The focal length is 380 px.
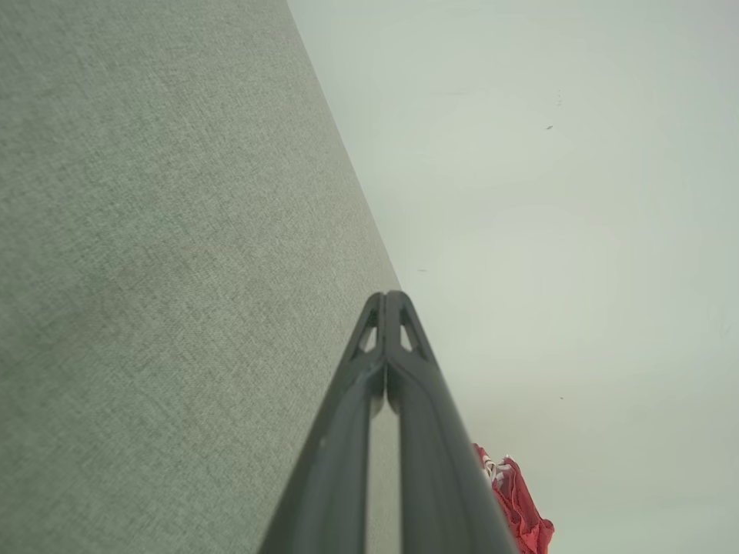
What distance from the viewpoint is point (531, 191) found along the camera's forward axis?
19.33 inches

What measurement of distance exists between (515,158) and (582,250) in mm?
168

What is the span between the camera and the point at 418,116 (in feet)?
1.547

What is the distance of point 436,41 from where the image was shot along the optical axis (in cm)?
43.6

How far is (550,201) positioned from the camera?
19.50 inches

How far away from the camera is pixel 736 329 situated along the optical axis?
20.20 inches

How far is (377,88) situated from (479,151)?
148 mm

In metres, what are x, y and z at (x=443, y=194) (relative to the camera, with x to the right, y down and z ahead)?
(0.100, -0.112, 0.509)

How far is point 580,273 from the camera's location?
535 millimetres

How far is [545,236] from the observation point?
51.7 centimetres

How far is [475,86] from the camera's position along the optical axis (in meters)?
0.451

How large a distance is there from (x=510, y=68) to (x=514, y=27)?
41mm

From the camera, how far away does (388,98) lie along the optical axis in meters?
0.469

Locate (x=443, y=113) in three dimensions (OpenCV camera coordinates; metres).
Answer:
(0.091, -0.202, 0.466)

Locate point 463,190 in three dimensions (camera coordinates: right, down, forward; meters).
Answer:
(0.125, -0.116, 0.504)
